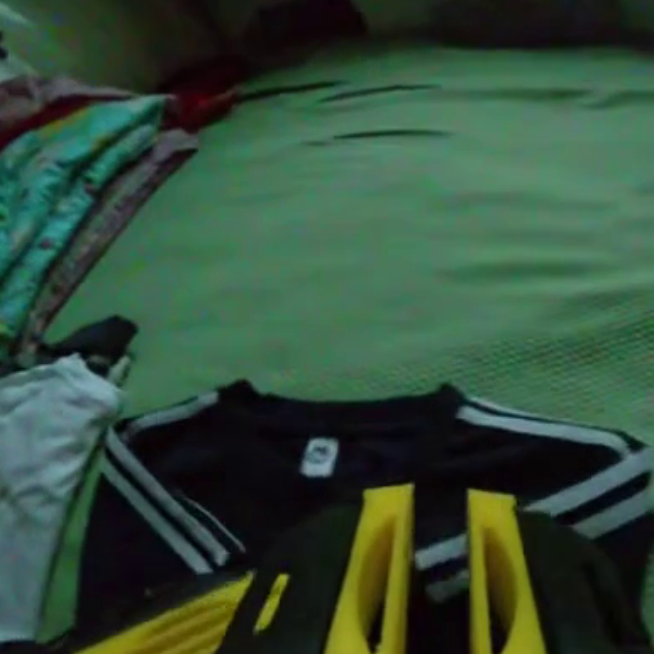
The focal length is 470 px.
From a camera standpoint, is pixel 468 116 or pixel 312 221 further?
pixel 468 116

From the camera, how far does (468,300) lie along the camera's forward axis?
1.459 feet

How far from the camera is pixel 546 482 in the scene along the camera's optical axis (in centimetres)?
28.3

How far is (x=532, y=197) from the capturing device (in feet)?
1.785

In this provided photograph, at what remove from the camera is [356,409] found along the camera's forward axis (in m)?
0.394

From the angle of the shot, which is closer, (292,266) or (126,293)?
(292,266)

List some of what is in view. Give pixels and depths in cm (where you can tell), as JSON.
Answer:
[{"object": "black short sleeve", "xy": [341, 458], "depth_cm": 36.6}, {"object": "wide bed", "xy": [646, 229], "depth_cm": 45.3}, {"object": "white garment", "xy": [2, 500]}]

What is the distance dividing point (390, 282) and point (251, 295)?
163 mm

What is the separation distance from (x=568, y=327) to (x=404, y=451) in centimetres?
18.3

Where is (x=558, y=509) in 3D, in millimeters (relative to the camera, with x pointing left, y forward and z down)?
(-136, 241, 101)

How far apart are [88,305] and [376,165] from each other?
0.479 meters

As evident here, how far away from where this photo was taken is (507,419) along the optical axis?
1.064 feet

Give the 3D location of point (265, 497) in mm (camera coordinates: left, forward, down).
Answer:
(53, 365, 131)

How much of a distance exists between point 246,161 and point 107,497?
2.178ft

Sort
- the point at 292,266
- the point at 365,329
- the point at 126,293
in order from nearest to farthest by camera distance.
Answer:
the point at 365,329 < the point at 292,266 < the point at 126,293

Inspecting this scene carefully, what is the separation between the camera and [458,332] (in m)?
0.420

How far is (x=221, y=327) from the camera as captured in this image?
54.2 centimetres

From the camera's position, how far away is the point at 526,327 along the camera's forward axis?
399 millimetres
